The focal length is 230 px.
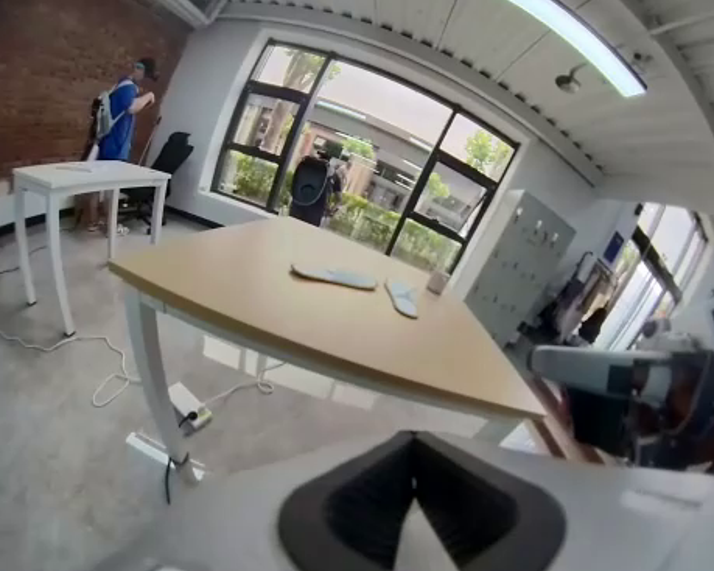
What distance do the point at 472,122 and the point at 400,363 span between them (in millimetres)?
3115

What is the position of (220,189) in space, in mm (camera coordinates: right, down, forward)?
(-1795, -1271, 2864)

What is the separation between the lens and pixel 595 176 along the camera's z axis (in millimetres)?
1875

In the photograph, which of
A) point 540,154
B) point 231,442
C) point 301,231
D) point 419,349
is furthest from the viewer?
point 540,154

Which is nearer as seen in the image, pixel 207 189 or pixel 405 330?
pixel 405 330

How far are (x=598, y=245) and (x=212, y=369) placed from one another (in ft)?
13.85

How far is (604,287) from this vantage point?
2017 millimetres

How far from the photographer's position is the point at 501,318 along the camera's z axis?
2.33 m

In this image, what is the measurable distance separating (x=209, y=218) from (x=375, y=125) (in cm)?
224.1

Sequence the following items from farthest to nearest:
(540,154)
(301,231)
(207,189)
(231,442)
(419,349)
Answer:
(207,189), (540,154), (301,231), (231,442), (419,349)

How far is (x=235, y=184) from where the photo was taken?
2.86 meters

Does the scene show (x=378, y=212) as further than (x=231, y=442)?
Yes

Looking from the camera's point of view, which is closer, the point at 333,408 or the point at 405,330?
the point at 405,330

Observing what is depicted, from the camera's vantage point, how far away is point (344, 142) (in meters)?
2.64

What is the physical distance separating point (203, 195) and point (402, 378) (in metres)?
3.23

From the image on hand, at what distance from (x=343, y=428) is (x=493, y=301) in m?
2.13

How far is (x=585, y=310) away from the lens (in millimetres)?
2121

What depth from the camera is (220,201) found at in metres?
2.62

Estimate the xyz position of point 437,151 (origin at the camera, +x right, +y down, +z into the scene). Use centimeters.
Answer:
(88.8, -159.9, 248.5)

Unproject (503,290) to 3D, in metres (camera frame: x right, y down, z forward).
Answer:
(1.581, 0.019, 2.237)

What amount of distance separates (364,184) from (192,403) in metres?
2.70

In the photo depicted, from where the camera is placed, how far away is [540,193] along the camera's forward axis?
7.208 feet

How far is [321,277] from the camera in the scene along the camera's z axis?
612mm
